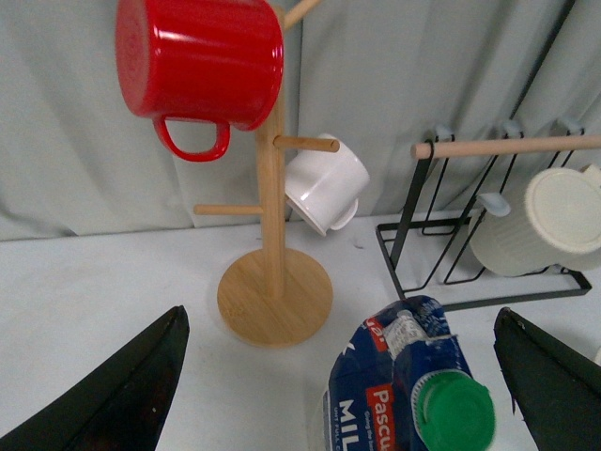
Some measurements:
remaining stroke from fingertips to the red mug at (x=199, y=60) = 11.8 cm
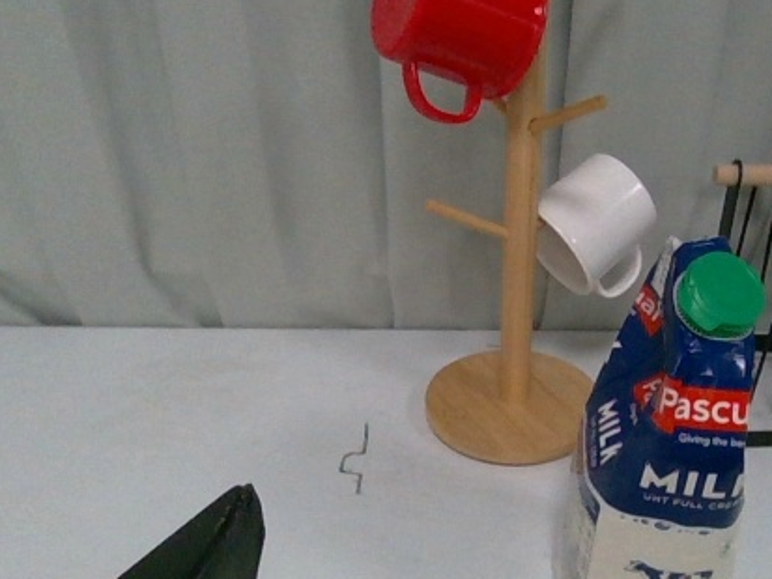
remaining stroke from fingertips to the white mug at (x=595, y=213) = 36.4 cm
